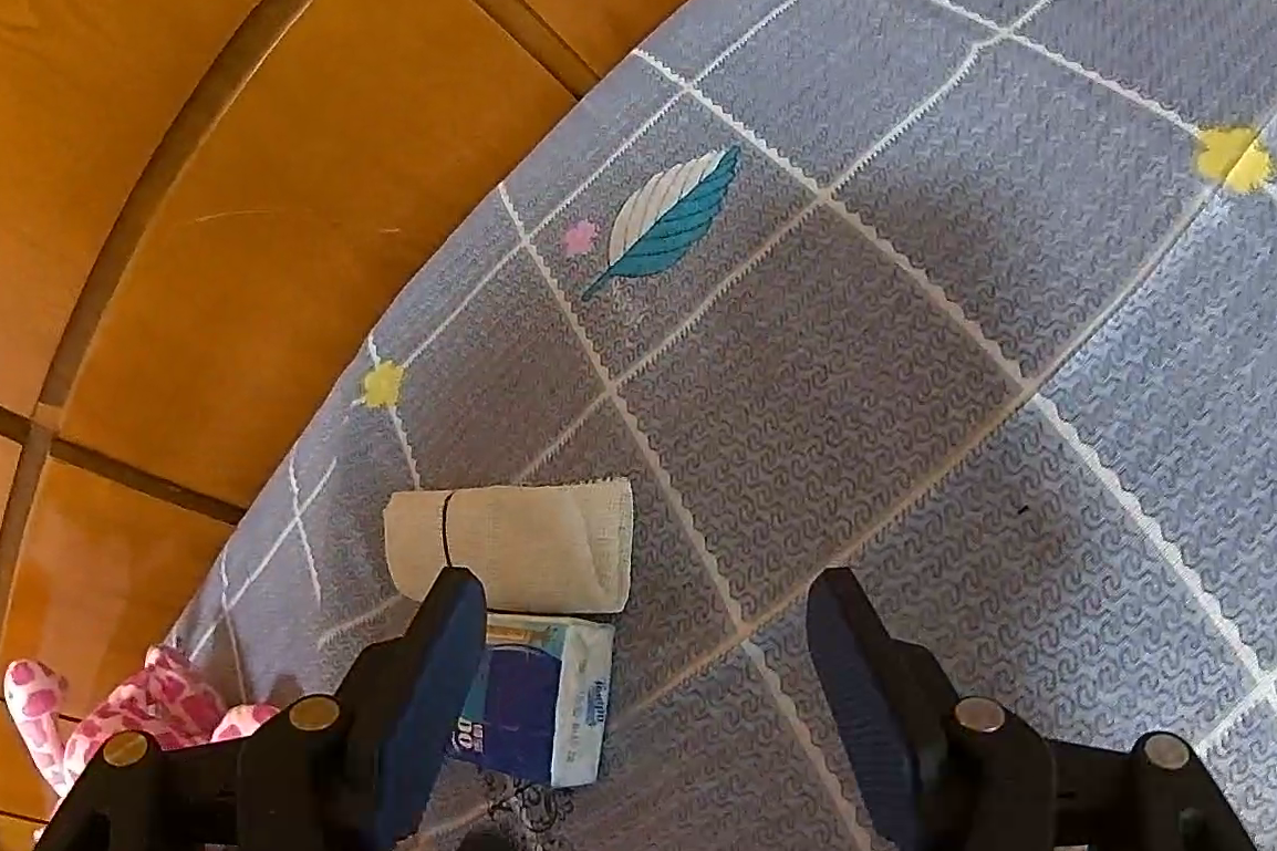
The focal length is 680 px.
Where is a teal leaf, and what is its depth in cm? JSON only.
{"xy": [666, 221], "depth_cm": 26.5}
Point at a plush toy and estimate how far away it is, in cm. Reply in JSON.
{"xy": [128, 715], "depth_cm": 24.8}
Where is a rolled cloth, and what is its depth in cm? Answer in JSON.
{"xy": [518, 542], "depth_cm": 20.7}
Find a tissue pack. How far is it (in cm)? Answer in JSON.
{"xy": [541, 711], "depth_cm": 18.2}
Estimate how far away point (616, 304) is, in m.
0.263
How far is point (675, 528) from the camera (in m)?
0.211
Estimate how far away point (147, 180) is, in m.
0.276
